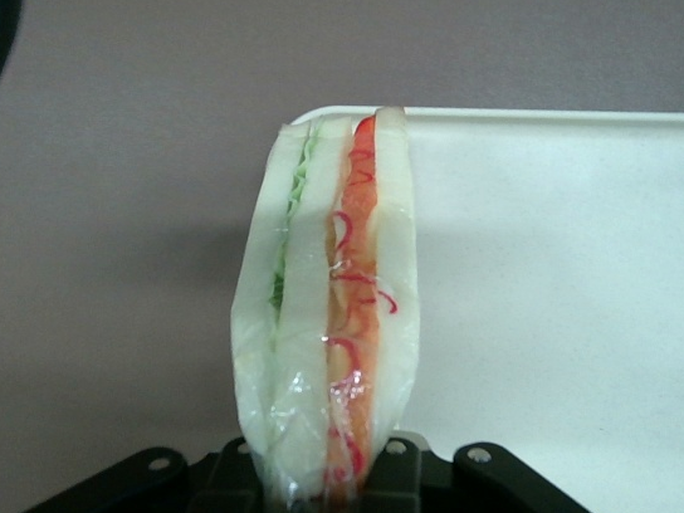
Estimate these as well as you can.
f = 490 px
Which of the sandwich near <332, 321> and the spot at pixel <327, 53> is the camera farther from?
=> the spot at pixel <327, 53>
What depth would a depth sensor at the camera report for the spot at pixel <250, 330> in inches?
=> 4.8 inches
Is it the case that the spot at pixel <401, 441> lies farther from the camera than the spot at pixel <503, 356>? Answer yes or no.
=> no
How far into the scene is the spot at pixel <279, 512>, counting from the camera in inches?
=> 4.1 inches
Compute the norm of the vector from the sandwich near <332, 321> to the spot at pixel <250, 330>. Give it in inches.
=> 0.8 inches
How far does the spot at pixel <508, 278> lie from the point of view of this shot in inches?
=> 8.7 inches
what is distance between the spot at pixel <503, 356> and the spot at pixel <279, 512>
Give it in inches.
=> 6.0 inches
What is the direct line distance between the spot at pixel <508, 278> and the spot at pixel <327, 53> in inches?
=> 5.3 inches
